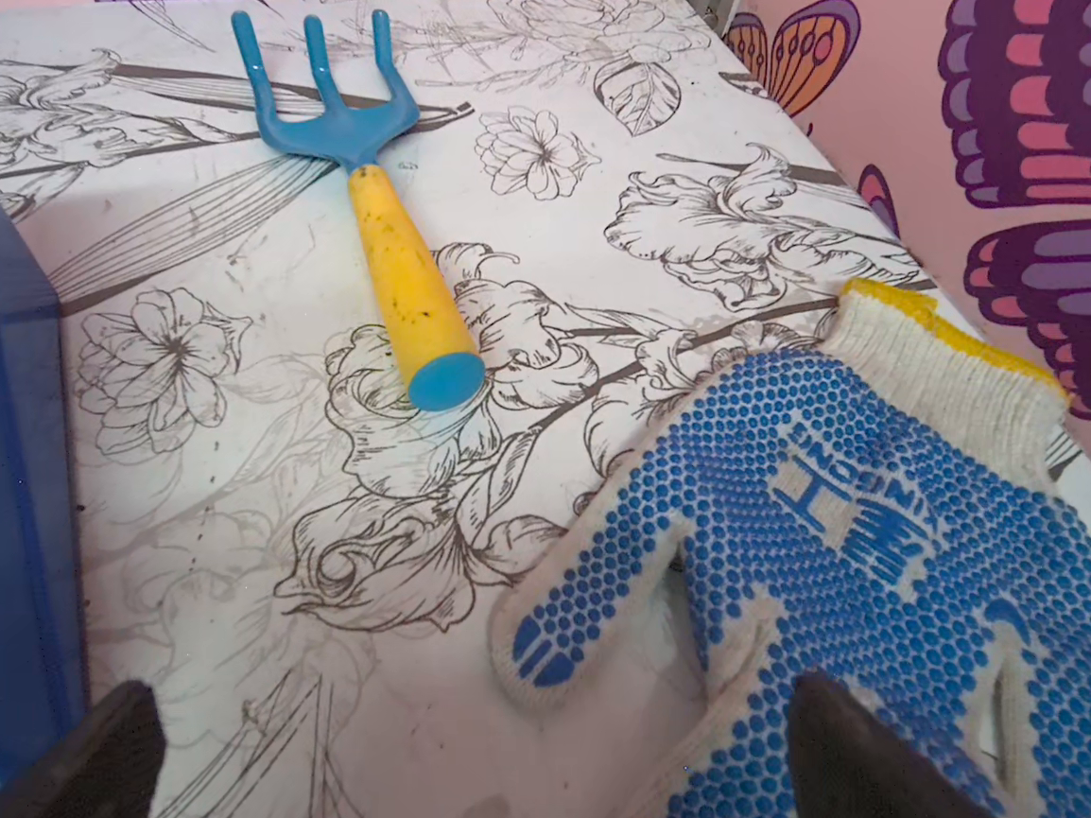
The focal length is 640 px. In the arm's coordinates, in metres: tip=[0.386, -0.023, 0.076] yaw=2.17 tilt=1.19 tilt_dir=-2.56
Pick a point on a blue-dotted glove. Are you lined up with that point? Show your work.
Blue-dotted glove: pixel (841, 485)
Spot straight below the gripper: (459, 803)
Error right in the image ≈ 0.113 m
Error up in the image ≈ 0.078 m
Image right, in the arm's axes = (cos(yaw), sin(yaw)) = (cos(2.17), sin(2.17)) = (-0.564, 0.826)
Image up, in the arm's axes = (-sin(yaw), cos(yaw)) = (-0.826, -0.564)
Move = error right · image right + error up · image up = 0.113 · (-0.564, 0.826) + 0.078 · (-0.826, -0.564) = (-0.128, 0.049) m
Target = tip + move = (0.386, -0.023) + (-0.128, 0.049) = (0.258, 0.026) m
Distance to move = √((-0.128)² + 0.049²) = 0.137 m
Lined up (within 0.02 m)? 0.137 ≥ 0.02, so no
